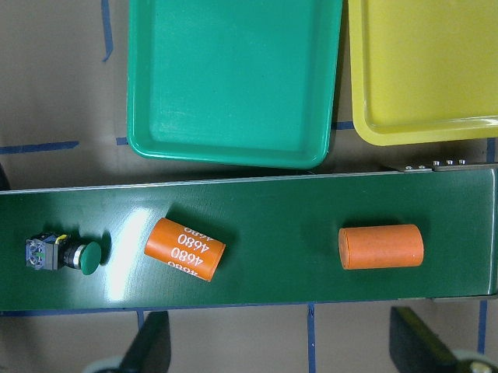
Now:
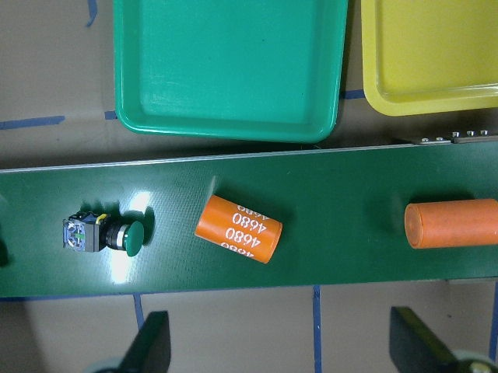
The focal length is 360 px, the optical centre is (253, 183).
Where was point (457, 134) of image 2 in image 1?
[437, 162]
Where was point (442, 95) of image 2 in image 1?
[425, 127]
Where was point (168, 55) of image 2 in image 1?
[176, 88]
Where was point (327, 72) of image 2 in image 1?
[320, 105]
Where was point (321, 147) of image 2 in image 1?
[313, 172]
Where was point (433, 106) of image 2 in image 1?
[417, 137]
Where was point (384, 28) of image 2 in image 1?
[371, 67]
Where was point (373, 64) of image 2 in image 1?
[361, 99]
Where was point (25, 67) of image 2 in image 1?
[44, 97]
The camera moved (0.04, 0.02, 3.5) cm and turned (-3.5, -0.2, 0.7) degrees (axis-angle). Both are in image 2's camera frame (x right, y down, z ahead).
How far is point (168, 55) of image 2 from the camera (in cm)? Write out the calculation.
In image 1: (176, 88)
Lens distortion: small
Without the rotation = (176, 88) rotated by (3.5, 0.2, -0.7) degrees = (175, 65)
Parallax in y = 65 - 55 = 10 px
Pixels from centre = 65 - 183 = -118 px
Depth = (focal length * move down - pixels from centre * move ahead) / parallax = (360 * 0.02 - (-118) * 3.5) / 10 = (7.2 - (-413)) / 10 = 420.2 / 10 = 42.0 cm
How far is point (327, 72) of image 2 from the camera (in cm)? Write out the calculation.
In image 1: (320, 105)
Lens distortion: small
Without the rotation = (320, 105) rotated by (3.5, 0.2, -0.7) degrees = (321, 81)
Parallax in y = 81 - 72 = 9 px, too small to triangulate
Depth by eye ≈ 40.9 cm
